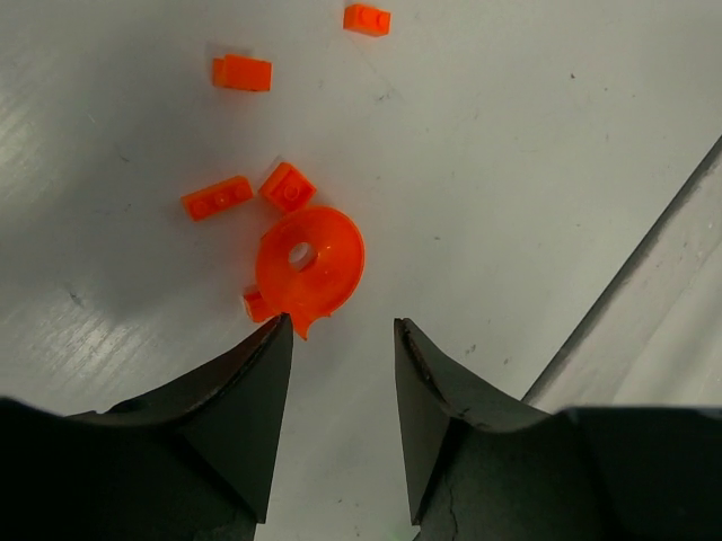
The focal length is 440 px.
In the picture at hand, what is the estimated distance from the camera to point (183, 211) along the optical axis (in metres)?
0.162

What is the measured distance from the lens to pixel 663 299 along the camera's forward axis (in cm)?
39.4

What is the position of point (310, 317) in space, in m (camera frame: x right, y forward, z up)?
(-0.020, 0.185, -0.018)

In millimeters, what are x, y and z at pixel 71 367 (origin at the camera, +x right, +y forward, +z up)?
(-104, 158, -34)

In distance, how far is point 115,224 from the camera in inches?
5.97

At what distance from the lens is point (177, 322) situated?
0.570ft

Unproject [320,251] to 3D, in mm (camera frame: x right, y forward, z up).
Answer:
(-16, 186, 9)

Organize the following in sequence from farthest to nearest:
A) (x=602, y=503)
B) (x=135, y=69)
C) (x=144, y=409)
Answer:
(x=135, y=69) > (x=144, y=409) > (x=602, y=503)

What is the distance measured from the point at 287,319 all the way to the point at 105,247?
70mm

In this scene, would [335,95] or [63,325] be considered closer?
[63,325]

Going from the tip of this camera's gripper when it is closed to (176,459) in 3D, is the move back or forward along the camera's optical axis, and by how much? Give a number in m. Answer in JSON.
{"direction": "back", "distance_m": 0.091}

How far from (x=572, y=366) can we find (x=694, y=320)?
0.794 ft

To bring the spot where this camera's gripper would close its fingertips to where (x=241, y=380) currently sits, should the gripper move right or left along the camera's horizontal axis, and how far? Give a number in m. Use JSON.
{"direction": "left", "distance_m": 0.018}

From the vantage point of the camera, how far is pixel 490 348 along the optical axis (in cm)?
28.7

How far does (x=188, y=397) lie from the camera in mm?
80

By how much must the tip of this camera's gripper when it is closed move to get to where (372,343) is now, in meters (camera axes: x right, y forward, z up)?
(0.013, 0.082, -0.019)

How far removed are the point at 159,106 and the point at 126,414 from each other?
0.381 feet

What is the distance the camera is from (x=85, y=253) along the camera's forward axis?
14.9cm

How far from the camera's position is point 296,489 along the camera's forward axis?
234mm

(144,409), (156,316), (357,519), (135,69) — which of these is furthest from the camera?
(357,519)

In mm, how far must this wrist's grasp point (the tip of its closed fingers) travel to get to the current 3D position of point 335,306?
41

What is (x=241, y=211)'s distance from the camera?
0.173 meters

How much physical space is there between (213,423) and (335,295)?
0.388ft

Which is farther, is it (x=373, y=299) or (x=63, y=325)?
(x=373, y=299)

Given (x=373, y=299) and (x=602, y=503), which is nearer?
(x=602, y=503)

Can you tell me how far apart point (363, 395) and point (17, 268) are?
0.164m
